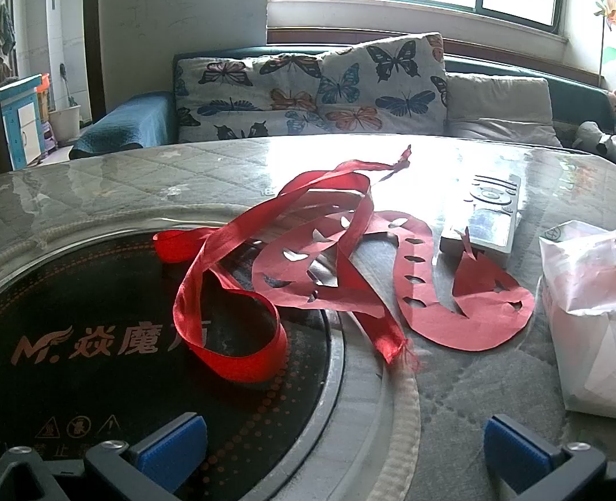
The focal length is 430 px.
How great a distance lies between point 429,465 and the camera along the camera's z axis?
0.126 meters

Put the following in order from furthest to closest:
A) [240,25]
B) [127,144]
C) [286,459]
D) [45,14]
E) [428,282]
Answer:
[45,14]
[240,25]
[127,144]
[428,282]
[286,459]

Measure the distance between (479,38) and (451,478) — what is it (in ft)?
9.115

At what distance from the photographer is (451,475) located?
0.122 meters

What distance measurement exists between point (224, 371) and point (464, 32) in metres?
2.720

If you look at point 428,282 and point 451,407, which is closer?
point 451,407

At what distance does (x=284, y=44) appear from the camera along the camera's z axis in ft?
5.814

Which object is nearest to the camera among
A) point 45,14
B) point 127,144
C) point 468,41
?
point 127,144

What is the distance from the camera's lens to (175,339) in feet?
0.622

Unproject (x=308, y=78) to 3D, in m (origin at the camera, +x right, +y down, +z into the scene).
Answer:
(-0.009, -0.665, 1.563)

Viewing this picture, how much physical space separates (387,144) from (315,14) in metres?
2.130

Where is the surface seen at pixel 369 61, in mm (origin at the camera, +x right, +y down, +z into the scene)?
(228, -761, 1582)

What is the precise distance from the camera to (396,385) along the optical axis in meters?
0.160

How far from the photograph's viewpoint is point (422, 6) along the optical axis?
7.214ft

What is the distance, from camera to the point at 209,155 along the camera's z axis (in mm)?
427

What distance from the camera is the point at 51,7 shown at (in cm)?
292.5

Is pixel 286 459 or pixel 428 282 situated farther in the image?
pixel 428 282

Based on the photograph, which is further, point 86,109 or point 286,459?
point 86,109

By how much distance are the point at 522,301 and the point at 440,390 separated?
80mm

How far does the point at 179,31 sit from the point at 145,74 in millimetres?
234

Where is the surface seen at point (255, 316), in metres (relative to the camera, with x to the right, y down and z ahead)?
(-0.025, 0.031, 0.202)

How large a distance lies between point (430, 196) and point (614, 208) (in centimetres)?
20.6

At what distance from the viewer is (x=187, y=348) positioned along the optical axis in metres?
0.185
